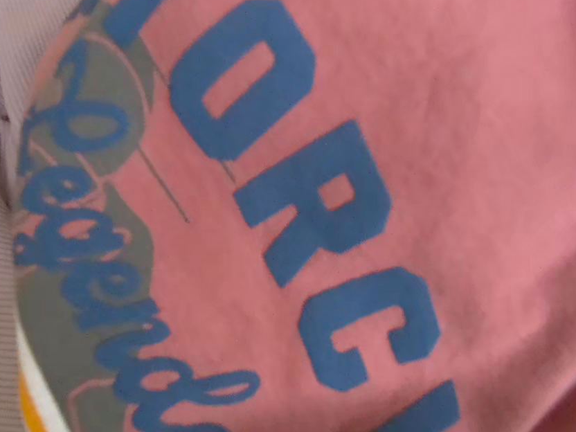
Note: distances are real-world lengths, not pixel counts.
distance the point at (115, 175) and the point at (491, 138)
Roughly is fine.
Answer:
Roughly 74mm.
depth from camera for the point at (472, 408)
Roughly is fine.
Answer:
Roughly 88mm.
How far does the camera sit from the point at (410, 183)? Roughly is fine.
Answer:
Roughly 91mm.
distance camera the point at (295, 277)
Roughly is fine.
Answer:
Roughly 91mm.
